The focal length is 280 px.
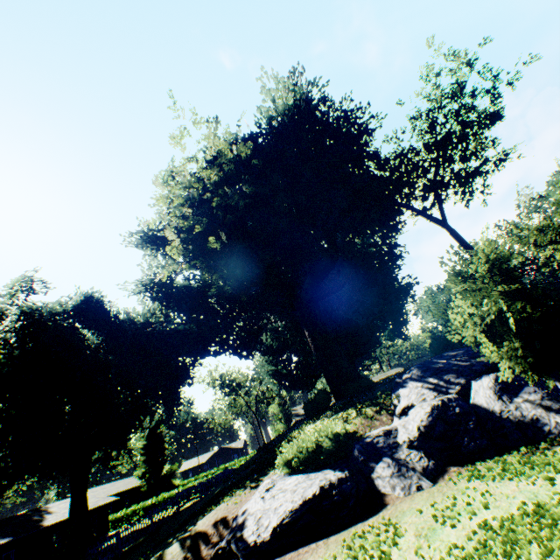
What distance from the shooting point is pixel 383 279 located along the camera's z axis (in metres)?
34.1

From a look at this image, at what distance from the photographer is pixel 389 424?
417 inches

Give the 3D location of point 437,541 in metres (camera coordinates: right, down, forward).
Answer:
(2.77, 4.58, 4.91)

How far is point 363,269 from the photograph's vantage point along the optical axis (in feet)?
118

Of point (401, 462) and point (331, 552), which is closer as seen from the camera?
point (331, 552)

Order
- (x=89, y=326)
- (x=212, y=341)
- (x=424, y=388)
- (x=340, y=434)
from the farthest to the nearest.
(x=89, y=326) → (x=212, y=341) → (x=424, y=388) → (x=340, y=434)

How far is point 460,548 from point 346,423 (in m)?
7.14

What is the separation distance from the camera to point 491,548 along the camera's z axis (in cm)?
411

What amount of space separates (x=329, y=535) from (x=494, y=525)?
155 inches

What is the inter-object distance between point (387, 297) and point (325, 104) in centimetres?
2521

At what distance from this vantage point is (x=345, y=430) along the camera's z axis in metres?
9.59

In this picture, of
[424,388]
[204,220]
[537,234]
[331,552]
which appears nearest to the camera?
[331,552]

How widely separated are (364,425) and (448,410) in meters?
3.28

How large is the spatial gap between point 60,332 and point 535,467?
122 ft

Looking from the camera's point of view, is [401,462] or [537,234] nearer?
[401,462]

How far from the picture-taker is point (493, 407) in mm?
8523

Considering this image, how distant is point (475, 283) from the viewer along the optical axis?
7.00 meters

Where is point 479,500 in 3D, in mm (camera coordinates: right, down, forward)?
(4014, 4435, 5621)

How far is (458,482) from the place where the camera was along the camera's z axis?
23.0ft

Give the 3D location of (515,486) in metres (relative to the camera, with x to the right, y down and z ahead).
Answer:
(4.78, 4.18, 5.68)

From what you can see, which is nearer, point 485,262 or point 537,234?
point 485,262

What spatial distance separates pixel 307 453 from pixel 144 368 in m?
31.6

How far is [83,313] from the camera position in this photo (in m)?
31.4
